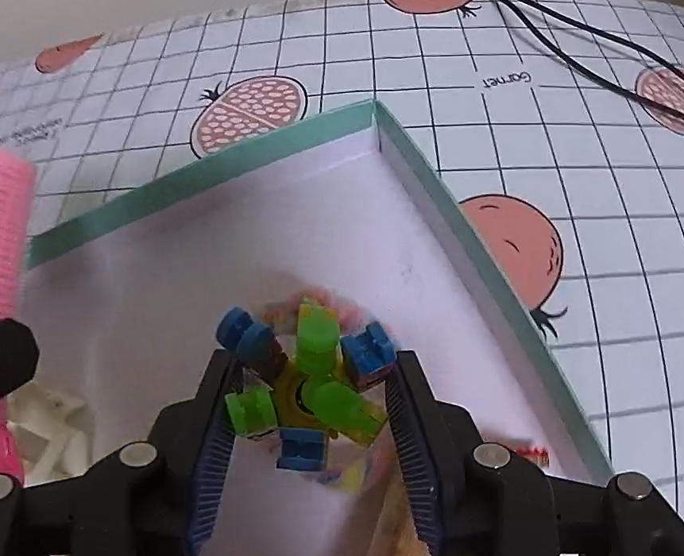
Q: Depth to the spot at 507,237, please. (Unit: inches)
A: 8 inches
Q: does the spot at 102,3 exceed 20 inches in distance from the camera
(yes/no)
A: no
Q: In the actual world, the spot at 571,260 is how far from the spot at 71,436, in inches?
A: 8 inches
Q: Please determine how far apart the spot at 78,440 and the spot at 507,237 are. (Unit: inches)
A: 8 inches
